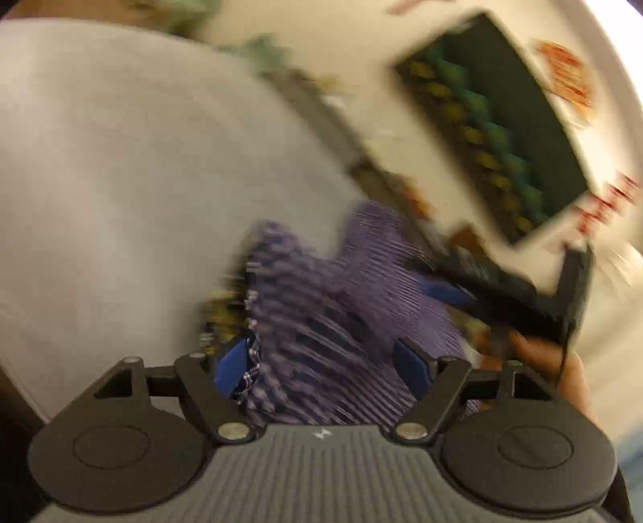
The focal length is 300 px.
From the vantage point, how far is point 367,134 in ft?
5.32

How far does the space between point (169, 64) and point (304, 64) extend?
154.1 cm

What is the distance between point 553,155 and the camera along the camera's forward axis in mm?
1300

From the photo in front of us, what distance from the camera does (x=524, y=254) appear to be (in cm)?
170.5

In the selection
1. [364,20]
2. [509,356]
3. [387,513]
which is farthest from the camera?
[364,20]

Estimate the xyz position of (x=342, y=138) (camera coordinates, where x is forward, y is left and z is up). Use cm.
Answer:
(138.0, -8.9, 68.1)

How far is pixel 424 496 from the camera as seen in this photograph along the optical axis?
0.144ft

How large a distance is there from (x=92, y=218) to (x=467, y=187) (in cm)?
187.2

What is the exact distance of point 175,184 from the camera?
220 millimetres

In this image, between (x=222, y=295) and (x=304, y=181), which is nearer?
(x=222, y=295)

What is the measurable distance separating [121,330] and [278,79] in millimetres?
1800

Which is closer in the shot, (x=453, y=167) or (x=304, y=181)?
(x=304, y=181)

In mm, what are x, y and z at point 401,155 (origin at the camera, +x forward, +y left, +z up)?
(1477, -413, 642)

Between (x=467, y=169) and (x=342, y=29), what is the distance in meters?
1.14

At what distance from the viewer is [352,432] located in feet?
0.20

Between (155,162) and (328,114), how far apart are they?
4.399ft

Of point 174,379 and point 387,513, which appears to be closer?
point 387,513

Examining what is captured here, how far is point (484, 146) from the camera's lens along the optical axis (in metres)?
1.42

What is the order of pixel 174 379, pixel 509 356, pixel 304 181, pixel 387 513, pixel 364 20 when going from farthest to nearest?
pixel 364 20 > pixel 304 181 > pixel 509 356 > pixel 174 379 > pixel 387 513

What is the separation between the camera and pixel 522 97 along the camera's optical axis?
1207 millimetres

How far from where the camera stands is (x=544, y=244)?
1633 mm

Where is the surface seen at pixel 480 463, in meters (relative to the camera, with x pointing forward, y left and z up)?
(0.048, -0.033, -0.040)

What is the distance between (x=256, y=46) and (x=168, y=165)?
1.76 m
